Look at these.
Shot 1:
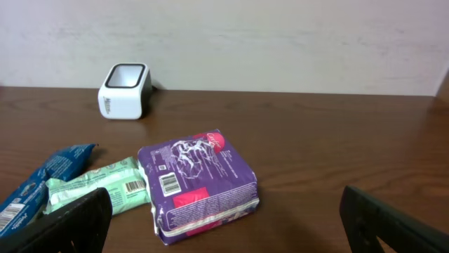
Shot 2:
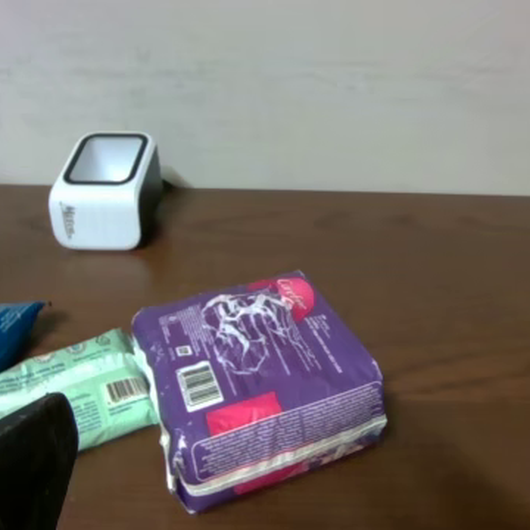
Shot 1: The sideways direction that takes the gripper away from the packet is right.
